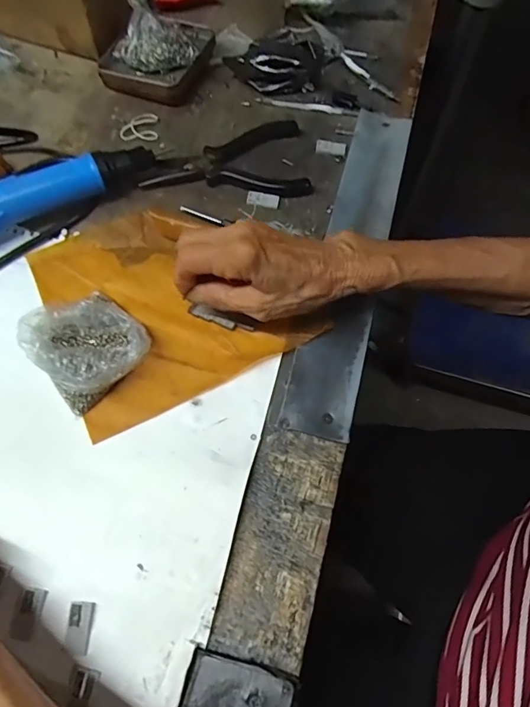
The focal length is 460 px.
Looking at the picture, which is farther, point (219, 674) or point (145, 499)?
point (145, 499)

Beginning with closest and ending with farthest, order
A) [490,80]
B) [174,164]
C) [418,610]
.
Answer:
[418,610], [174,164], [490,80]

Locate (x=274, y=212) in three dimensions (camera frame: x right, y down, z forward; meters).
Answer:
(0.009, -0.129, 0.423)

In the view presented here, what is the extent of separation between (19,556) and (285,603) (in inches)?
6.75

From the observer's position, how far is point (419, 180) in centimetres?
137.3

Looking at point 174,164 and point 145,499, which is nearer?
point 145,499

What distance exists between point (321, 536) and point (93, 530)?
0.148m

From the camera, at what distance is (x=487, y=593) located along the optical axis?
0.316m

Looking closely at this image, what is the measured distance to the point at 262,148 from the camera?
44.6cm

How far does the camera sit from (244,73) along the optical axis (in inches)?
19.23

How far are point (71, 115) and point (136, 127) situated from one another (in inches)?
2.85

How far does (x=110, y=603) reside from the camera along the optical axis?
0.280 m

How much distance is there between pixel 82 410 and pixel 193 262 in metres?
0.136

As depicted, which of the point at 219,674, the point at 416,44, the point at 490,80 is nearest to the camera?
the point at 219,674

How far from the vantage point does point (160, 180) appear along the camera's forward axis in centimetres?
43.7

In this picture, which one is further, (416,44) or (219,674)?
(416,44)

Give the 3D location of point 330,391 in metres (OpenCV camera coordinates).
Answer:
(0.047, 0.027, 0.333)

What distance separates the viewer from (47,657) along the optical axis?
26.7 cm

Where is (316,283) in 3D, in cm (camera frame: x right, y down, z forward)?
(3.4, -4.6, 30.4)

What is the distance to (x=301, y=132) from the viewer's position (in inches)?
18.49

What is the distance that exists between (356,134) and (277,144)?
0.260 ft

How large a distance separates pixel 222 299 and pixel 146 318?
3.37 inches

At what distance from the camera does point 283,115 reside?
1.593 ft
